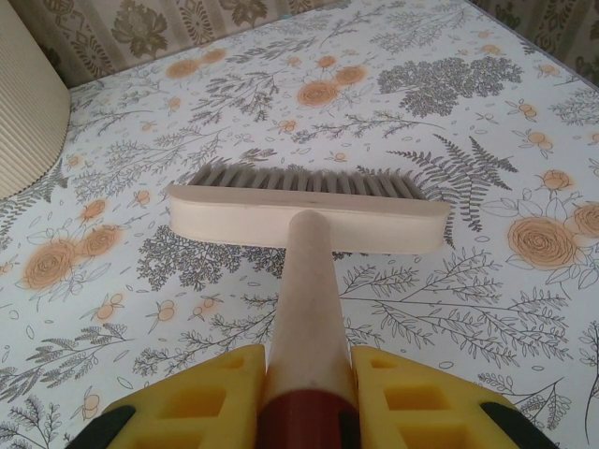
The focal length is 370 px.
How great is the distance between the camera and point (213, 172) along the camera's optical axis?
9.28 inches

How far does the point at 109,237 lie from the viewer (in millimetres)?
299

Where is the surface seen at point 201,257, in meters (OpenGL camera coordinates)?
(-0.075, -0.025, -0.273)

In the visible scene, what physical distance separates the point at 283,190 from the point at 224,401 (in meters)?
0.139

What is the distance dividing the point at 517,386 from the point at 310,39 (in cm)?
39.7

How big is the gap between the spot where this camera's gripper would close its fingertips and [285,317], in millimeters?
14

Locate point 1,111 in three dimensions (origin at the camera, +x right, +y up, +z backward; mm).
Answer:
(-258, 97, -310)

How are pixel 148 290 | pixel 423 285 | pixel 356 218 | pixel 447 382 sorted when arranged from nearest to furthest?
pixel 447 382, pixel 356 218, pixel 423 285, pixel 148 290

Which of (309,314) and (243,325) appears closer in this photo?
(309,314)

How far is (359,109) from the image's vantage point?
13.43 inches

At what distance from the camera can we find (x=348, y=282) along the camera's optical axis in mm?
243

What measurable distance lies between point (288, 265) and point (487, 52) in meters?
0.350

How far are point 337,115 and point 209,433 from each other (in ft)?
1.040

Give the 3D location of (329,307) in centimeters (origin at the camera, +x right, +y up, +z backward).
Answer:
(0.8, -2.4, -10.7)

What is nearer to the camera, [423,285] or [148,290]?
[423,285]

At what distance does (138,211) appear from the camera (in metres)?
0.310

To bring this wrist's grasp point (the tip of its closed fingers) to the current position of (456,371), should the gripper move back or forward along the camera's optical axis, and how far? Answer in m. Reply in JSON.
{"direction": "forward", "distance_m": 0.108}

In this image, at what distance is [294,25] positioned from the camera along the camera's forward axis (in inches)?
17.85

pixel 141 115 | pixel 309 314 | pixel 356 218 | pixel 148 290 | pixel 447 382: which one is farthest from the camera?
pixel 141 115

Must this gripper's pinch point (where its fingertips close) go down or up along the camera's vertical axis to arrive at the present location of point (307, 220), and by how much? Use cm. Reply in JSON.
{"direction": "up", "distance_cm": 3.7}

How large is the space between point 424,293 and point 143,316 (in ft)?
0.621

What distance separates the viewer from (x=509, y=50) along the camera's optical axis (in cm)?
35.8

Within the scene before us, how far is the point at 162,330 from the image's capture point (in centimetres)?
24.3

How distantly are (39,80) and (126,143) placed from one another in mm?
112

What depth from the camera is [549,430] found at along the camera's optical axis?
18.0cm

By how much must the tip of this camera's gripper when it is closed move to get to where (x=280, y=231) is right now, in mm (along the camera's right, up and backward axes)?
(-12, 32, -94)

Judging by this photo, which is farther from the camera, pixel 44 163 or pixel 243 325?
pixel 44 163
